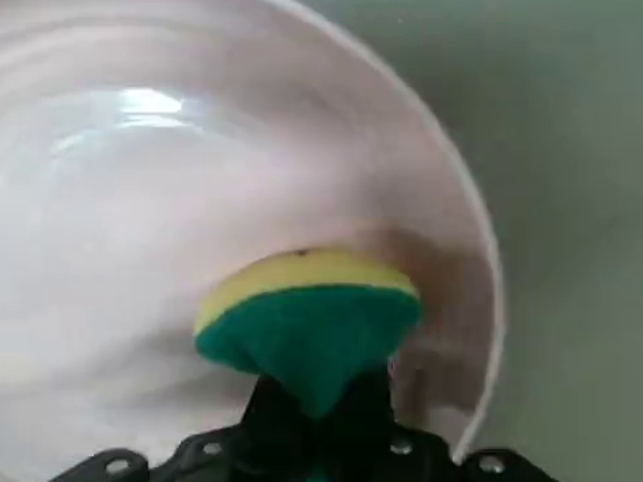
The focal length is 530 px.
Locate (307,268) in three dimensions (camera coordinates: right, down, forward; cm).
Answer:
(-0.3, 0.7, 14.5)

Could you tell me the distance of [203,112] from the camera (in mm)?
142

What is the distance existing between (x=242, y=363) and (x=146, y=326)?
0.04m

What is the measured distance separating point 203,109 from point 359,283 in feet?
0.20

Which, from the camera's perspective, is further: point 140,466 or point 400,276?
point 400,276

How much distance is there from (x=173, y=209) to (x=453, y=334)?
8.8 cm

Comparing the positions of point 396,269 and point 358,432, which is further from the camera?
point 396,269

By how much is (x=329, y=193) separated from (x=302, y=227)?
1.3 cm

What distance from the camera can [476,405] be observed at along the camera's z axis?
15.0cm

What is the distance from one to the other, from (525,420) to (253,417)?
110 mm

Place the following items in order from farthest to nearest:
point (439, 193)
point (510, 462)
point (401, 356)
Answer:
point (401, 356)
point (439, 193)
point (510, 462)

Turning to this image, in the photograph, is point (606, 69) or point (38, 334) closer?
point (606, 69)

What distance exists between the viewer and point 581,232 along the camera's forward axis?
0.16 metres

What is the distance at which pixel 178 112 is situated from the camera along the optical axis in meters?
0.14

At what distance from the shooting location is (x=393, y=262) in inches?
5.98

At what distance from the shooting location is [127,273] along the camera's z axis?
0.523 feet

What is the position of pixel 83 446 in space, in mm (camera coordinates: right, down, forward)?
(-78, 67, 179)

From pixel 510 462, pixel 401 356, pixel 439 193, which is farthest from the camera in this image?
pixel 401 356

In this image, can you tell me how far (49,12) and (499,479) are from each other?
142mm

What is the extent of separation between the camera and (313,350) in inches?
5.14

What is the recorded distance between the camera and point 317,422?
0.393 feet

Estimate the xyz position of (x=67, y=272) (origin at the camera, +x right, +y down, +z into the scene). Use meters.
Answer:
(-0.074, 0.009, 0.160)

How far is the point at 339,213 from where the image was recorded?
0.15m
